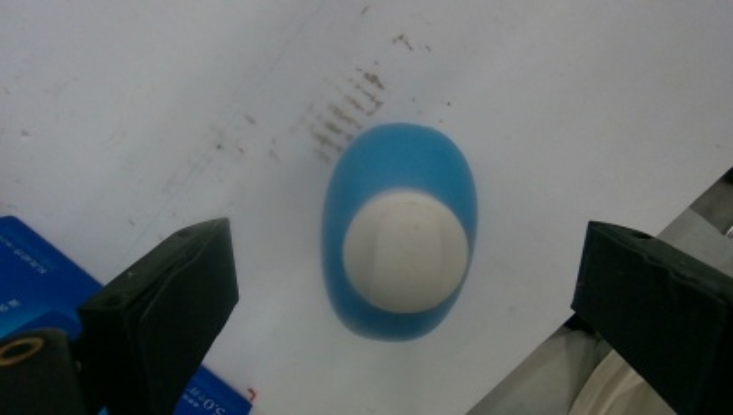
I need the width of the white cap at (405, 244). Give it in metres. 0.032
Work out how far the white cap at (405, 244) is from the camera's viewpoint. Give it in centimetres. 9.1
